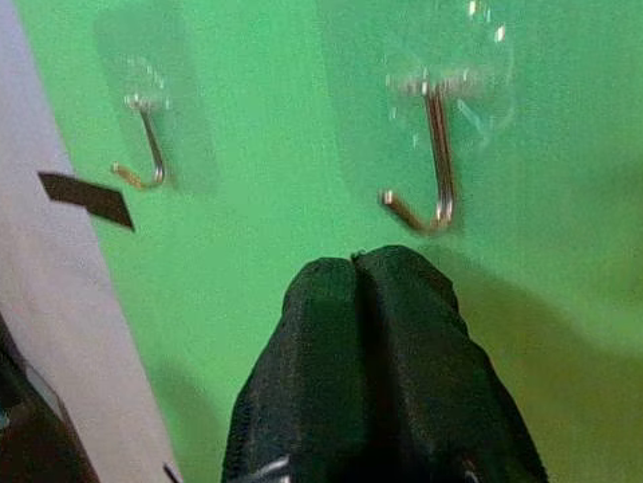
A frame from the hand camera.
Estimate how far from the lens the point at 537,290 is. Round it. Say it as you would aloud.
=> Nine centimetres.
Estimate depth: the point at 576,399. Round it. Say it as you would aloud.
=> Ten centimetres.
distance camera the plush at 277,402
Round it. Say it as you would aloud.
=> Not in frame.
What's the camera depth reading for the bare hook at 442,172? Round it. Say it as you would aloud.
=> Nine centimetres.
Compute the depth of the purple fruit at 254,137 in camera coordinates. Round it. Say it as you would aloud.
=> Not in view.
